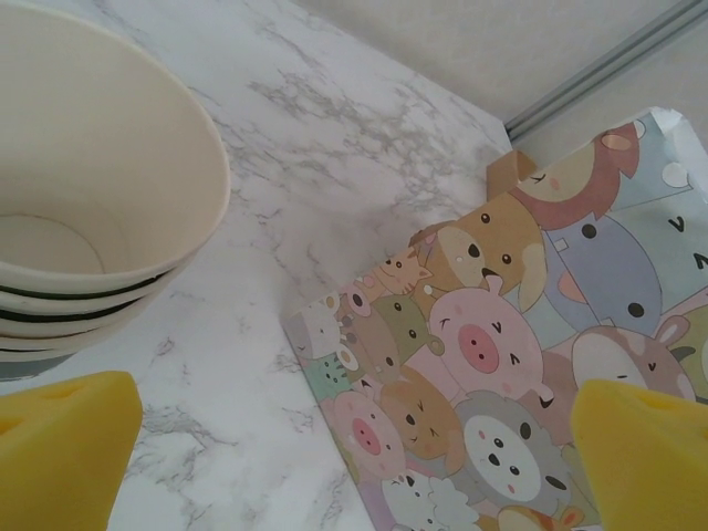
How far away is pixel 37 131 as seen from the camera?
0.489 feet

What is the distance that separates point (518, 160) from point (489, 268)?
534 mm

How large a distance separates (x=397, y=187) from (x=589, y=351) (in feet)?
1.183

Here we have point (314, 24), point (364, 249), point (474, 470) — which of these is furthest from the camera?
point (314, 24)

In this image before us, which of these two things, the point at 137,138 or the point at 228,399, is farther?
the point at 228,399

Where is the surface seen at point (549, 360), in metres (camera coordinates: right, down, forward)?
(0.092, 0.045, 0.201)

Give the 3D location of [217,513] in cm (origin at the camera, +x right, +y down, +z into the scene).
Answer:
(-8.2, 15.2, 26.0)

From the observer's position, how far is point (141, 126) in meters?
0.153

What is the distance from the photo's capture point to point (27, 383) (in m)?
0.223

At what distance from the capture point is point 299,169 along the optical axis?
424 mm

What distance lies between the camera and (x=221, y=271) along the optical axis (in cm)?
32.7

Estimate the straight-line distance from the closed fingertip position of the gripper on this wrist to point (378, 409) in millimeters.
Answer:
207

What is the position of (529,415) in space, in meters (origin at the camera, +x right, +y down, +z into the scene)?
(0.088, 0.076, 0.215)

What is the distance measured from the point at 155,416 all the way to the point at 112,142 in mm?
173

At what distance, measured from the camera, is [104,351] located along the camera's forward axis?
0.256 meters

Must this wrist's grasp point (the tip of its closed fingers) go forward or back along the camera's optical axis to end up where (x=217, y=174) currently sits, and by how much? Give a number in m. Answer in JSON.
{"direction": "forward", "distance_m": 0.049}

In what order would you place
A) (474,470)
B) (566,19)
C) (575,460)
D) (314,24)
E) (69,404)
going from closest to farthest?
(69,404)
(575,460)
(474,470)
(314,24)
(566,19)

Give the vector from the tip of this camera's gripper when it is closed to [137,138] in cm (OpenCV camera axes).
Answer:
(-7.9, -7.5, 6.1)

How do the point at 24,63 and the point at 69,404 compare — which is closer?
the point at 69,404

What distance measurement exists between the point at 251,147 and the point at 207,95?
5.9 centimetres

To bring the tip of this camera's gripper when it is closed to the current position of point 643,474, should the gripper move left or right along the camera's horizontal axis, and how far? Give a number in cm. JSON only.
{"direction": "right", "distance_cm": 4.9}

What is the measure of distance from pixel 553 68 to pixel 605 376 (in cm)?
73.7

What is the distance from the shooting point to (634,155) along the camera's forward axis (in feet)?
0.528

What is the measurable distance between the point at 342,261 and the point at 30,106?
0.964 ft

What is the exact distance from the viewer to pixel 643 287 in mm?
169

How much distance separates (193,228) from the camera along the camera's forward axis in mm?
141

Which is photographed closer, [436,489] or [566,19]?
[436,489]
